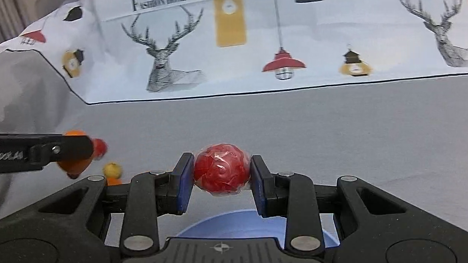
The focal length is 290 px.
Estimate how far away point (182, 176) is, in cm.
10.9
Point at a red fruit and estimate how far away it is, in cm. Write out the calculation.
Pixel: (221, 169)
Opposite edges: (220, 143), (222, 193)
Apparent span = √((222 - 220)² + (193 - 143)²) = 50 px
Real span ≈ 2.4 cm
Distance = focal length · real span / apparent span = 290 · 2.4 / 50 = 13.9 cm
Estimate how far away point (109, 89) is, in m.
0.59
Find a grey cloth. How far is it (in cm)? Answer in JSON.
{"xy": [445, 144], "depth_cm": 30.3}
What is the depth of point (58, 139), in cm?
16.5
